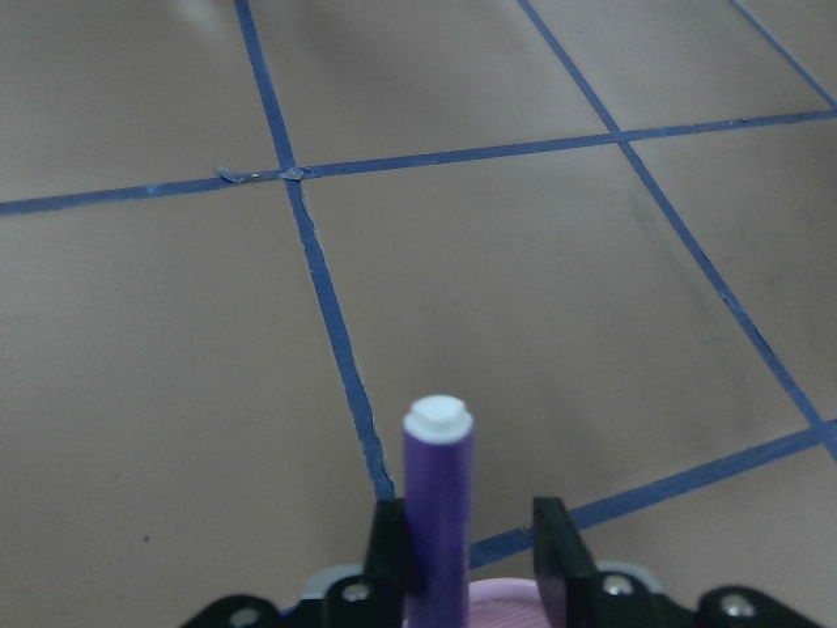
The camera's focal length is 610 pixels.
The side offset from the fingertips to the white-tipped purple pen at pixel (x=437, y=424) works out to 0.9 centimeters to the left.
